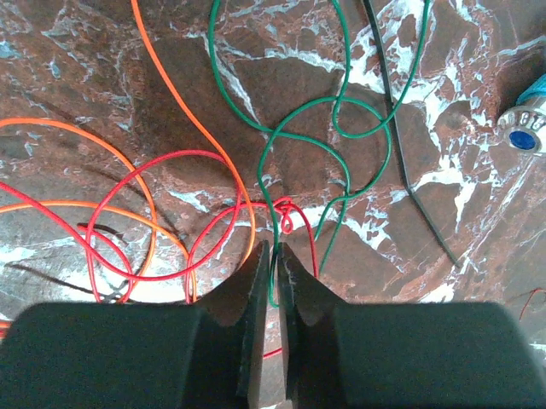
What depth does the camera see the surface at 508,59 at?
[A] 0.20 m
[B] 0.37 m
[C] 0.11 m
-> A
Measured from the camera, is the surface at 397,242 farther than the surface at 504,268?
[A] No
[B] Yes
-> A
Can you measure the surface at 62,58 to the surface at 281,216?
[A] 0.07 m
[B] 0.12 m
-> B
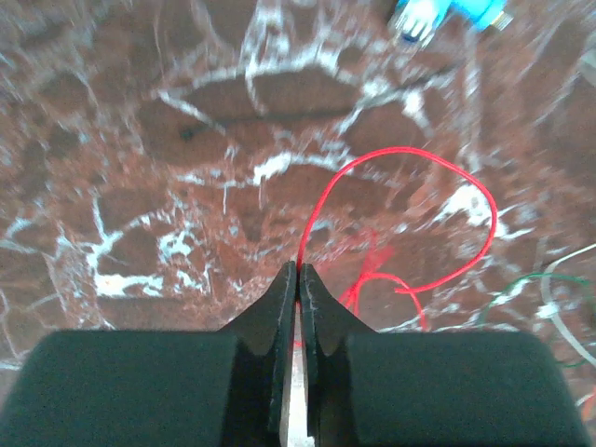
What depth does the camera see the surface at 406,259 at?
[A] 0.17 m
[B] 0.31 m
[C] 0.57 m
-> B
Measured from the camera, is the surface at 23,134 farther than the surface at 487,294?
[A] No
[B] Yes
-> A
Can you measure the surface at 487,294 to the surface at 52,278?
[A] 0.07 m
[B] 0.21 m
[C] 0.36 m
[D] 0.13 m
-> C
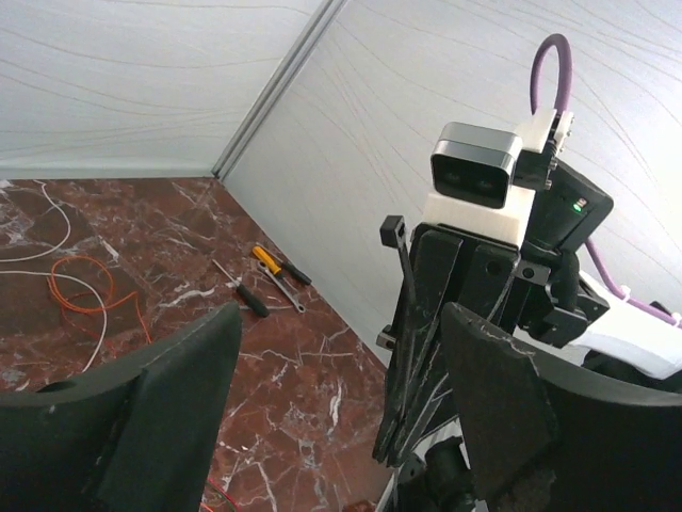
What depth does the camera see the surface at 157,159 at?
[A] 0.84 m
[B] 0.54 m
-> A
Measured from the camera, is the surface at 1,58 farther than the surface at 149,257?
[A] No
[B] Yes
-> A
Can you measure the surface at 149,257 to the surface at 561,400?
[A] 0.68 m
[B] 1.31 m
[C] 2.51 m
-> A
